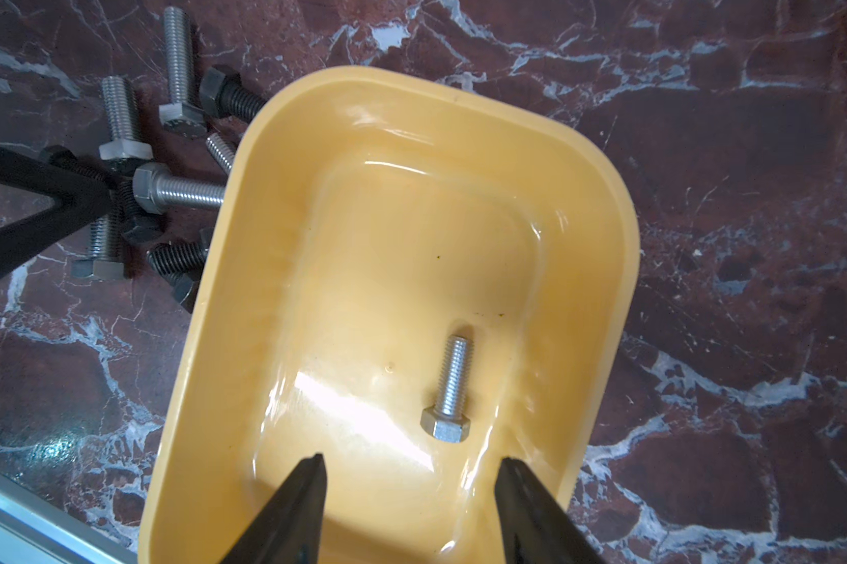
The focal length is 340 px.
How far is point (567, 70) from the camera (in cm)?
19.4
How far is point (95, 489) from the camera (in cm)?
21.7
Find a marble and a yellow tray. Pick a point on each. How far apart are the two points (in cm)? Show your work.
Marble: at (716, 75), depth ≈ 19.0 cm
Yellow tray: at (421, 210), depth ≈ 19.6 cm
Offset across the image ≈ 17.7 cm
Depth offset = 19.6 - 19.0 = 0.6 cm
Distance = √(offset across the image² + depth offset²) = √(17.7² + 0.6²) = 17.7 cm
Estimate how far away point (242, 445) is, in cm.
19.6
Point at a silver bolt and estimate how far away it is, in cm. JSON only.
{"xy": [445, 424], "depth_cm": 17.7}
